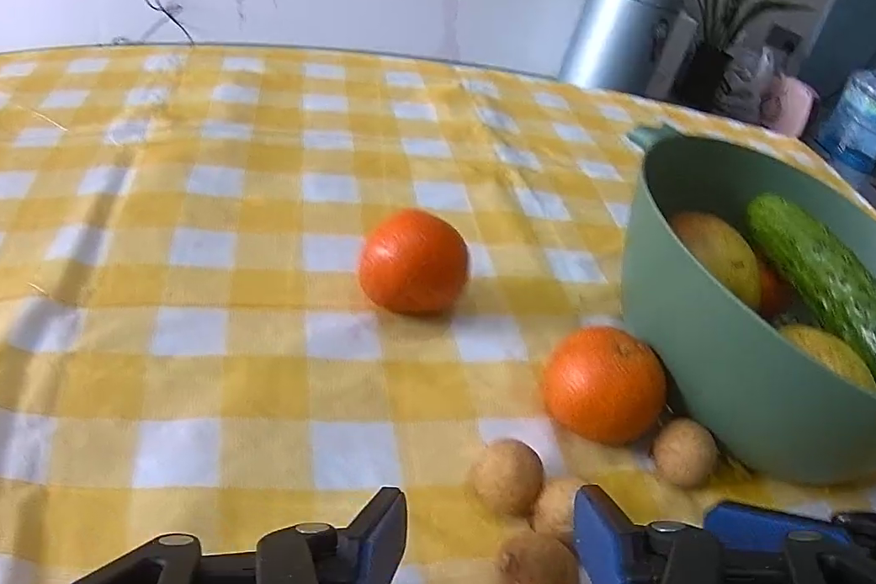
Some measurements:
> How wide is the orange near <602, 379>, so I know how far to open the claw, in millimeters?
47 millimeters
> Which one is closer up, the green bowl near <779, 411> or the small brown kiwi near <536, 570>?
The small brown kiwi
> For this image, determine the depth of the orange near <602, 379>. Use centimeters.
22.6 centimeters
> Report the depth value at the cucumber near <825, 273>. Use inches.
10.5 inches
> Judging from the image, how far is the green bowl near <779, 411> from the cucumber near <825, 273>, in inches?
4.0 inches
